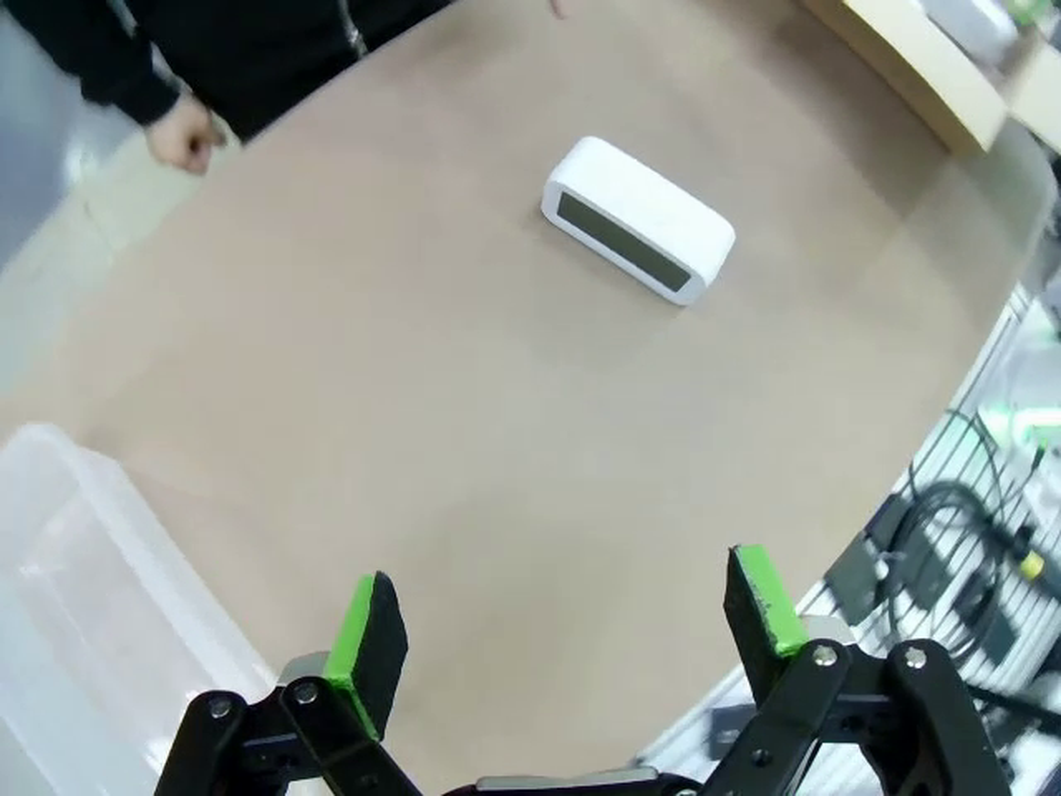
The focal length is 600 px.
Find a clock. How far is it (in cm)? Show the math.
Position in the image: (639, 223)
Edges: (557, 166), (717, 273)
Span in the image = sqrt((717 - 557)^2 + (273 - 166)^2) = 192 px
Physical span ≈ 13.2 cm
Depth = focal length * physical span / span in the image = 600 * 13.2 / 192 = 41.2 cm
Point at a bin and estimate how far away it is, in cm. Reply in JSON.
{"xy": [83, 614], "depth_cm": 38.9}
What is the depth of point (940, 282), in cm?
48.0
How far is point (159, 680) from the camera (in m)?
0.39
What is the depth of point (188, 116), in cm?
49.2
